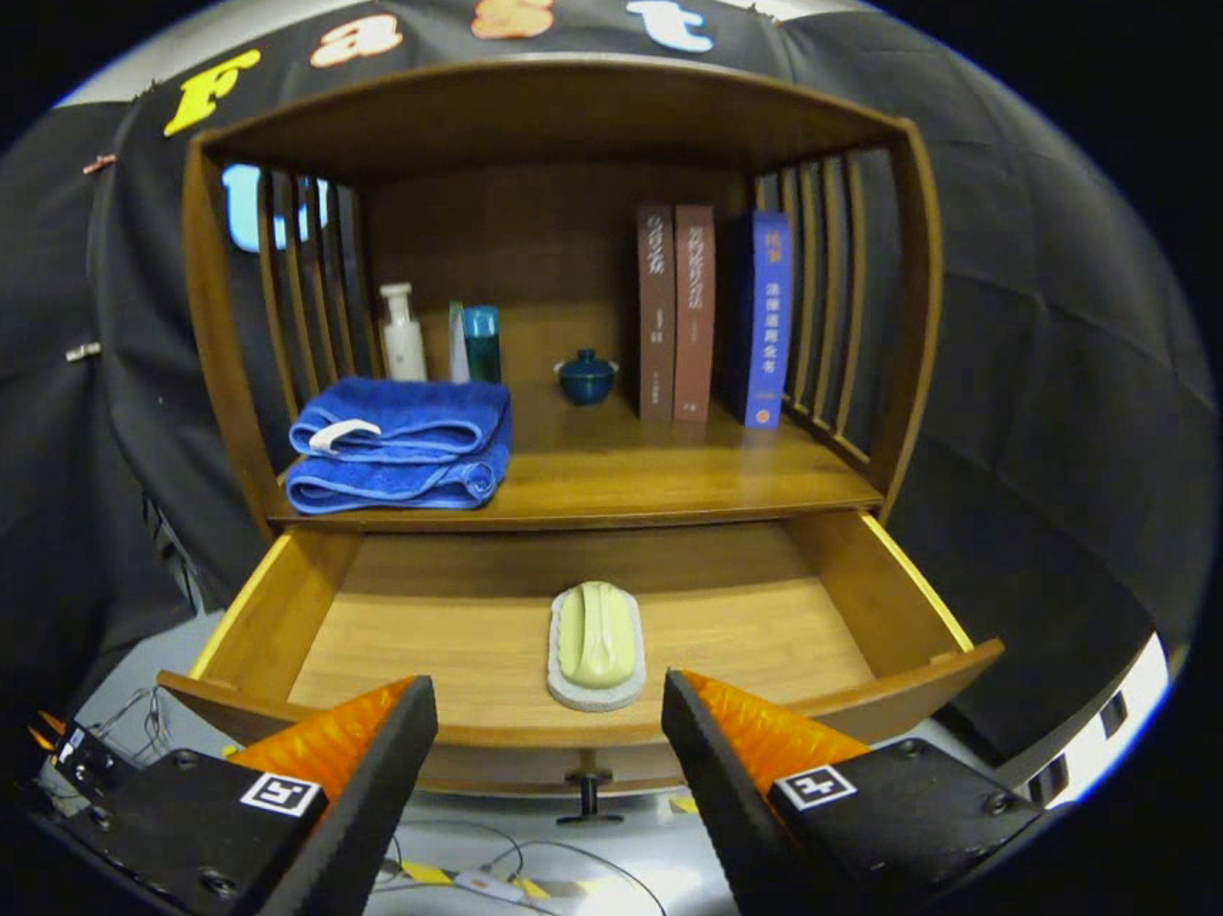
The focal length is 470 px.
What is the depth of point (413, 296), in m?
0.548
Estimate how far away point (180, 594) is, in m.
1.043
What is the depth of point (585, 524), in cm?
33.9
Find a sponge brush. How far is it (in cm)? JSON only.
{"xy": [597, 645], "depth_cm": 31.5}
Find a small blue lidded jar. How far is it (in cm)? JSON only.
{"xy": [588, 375], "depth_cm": 50.0}
